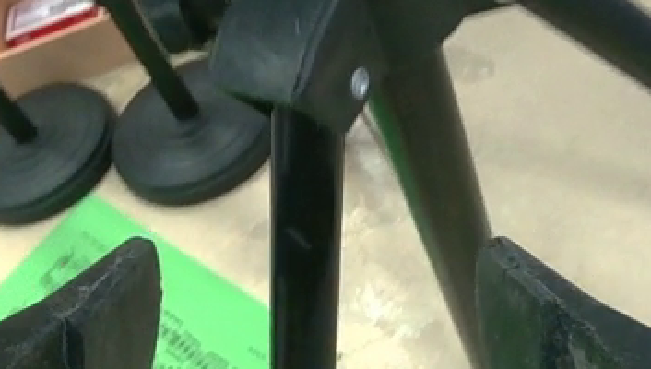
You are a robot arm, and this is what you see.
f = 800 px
depth of the surface at (236,161)
A) 68.3 centimetres
B) 100.5 centimetres
C) 46.4 centimetres
C
How long would a straight line from the surface at (37,336) to the surface at (314,347) be?
A) 11.7 centimetres
B) 22.7 centimetres
C) 44.0 centimetres
D) 6.0 centimetres
D
Checking: how far is the surface at (39,139) from my camera right now?
A) 113.8 centimetres
B) 51.7 centimetres
B
please estimate depth for the surface at (314,347)
A) 29.1 centimetres
B) 14.5 centimetres
B
From the camera, how far is the surface at (45,141)?
A) 51.4 centimetres
B) 78.7 centimetres
C) 120.5 centimetres
D) 33.6 centimetres
A
distance from camera to the surface at (17,176)?
A) 7.2 centimetres
B) 26.4 centimetres
C) 50.5 centimetres
D) 13.8 centimetres
C
Give the depth of the surface at (69,355) relative to the camera.
A) 9.7 centimetres
B) 16.4 centimetres
A
